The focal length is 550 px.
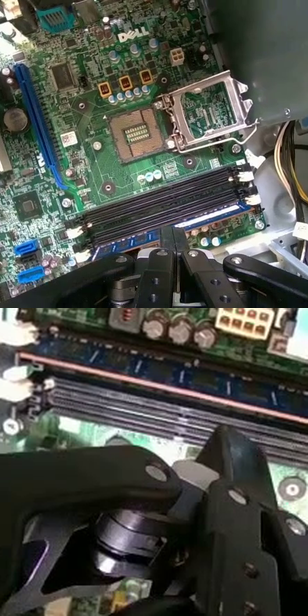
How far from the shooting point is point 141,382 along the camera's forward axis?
18.0 cm

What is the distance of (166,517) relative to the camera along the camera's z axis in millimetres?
113

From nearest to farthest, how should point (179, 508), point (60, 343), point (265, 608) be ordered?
point (265, 608)
point (179, 508)
point (60, 343)

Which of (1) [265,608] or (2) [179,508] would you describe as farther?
(2) [179,508]

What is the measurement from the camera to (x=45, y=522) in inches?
3.54

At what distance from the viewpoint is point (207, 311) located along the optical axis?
0.20m

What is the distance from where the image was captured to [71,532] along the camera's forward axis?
0.333 feet

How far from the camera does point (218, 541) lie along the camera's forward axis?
97mm

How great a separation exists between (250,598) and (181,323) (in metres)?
0.12

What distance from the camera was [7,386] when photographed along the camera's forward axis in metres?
0.20

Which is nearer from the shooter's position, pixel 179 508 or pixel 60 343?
pixel 179 508

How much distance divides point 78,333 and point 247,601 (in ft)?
0.46

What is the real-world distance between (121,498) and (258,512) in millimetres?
34

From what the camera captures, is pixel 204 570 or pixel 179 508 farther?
pixel 179 508

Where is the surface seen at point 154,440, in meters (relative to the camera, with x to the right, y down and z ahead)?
(0.001, -0.009, 0.225)

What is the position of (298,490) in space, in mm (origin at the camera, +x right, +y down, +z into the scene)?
(62, 12, 229)

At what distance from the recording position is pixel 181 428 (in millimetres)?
215

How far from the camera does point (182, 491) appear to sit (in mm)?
123

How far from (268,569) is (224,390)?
0.326ft

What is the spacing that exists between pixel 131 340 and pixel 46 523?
0.398ft

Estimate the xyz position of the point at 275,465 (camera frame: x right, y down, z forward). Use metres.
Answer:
(0.051, 0.001, 0.226)

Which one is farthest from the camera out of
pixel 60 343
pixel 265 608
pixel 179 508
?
pixel 60 343

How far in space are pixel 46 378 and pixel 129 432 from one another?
0.04 meters
